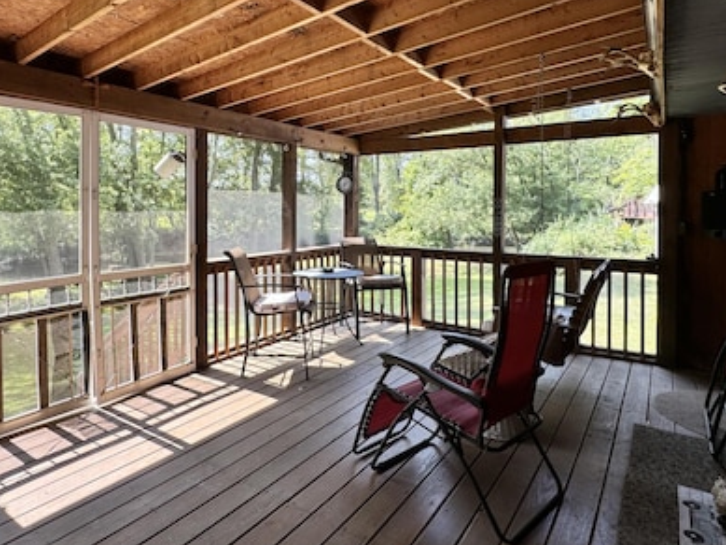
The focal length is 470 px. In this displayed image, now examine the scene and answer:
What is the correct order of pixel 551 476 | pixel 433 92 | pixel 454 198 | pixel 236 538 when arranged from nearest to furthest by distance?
1. pixel 236 538
2. pixel 551 476
3. pixel 433 92
4. pixel 454 198

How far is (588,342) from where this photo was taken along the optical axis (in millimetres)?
5612

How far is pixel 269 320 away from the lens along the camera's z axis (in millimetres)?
5359

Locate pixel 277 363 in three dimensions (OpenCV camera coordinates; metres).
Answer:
(-0.88, 0.85, 4.66)

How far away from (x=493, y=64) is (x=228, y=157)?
2.61 meters

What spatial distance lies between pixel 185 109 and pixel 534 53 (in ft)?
9.66

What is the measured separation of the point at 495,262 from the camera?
5.58m

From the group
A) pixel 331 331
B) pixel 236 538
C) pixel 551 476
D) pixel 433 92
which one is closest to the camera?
pixel 236 538

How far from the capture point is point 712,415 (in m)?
3.60

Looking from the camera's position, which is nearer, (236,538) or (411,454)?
(236,538)

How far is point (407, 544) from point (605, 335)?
166 inches

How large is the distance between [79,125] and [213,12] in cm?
157

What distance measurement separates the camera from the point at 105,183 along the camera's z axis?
134 inches

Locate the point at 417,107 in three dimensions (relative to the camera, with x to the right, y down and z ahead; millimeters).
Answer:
(574, -1900, 5298)

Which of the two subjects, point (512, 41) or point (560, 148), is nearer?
point (512, 41)

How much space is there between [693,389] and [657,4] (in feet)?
11.4

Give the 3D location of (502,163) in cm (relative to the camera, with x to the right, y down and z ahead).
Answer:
(152, -128, 552)

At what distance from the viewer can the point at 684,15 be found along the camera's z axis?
87.9 inches

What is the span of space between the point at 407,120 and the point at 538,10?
2.95 m

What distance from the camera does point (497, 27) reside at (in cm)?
339

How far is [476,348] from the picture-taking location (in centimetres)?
293

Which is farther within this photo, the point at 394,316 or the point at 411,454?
the point at 394,316

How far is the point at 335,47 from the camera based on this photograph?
10.4 ft
